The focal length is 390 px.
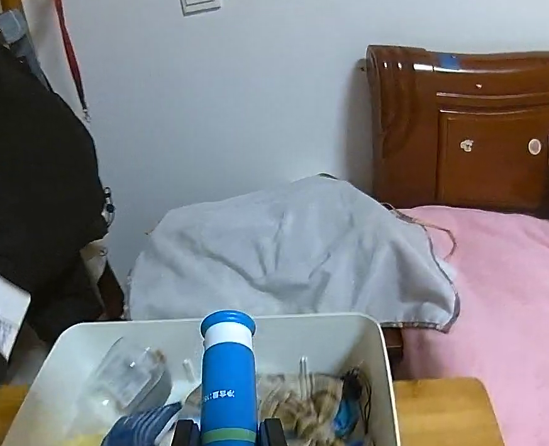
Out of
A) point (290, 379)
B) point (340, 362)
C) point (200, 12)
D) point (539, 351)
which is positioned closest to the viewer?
point (290, 379)

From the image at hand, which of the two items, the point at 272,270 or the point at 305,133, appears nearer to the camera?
the point at 272,270

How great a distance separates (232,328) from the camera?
134 millimetres

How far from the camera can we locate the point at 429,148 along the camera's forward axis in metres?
0.824

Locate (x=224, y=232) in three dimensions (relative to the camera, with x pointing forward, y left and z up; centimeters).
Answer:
(70.4, 8.9, -1.7)

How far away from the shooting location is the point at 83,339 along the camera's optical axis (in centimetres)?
34.7

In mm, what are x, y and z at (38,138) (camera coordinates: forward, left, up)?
(460, 313, 138)

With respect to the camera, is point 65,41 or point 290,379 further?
point 65,41

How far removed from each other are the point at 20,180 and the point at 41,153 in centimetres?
4.8

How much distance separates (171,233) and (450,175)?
63.0cm

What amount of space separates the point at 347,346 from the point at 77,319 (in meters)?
0.474

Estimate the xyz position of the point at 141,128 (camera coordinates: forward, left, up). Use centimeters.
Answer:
(93.2, 32.2, 25.5)

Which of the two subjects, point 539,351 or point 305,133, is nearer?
point 539,351

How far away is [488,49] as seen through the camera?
2.635 ft

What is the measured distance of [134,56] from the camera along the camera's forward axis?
85.1 cm

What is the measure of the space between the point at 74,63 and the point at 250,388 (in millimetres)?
868

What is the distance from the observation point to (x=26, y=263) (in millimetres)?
458

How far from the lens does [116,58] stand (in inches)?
33.42

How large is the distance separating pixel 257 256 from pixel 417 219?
0.359m

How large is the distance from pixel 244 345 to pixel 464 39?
0.975 meters

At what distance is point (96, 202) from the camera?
0.554 metres

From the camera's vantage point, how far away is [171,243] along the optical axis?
2.316 ft

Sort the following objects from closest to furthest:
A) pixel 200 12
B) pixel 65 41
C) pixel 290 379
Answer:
pixel 290 379 → pixel 65 41 → pixel 200 12
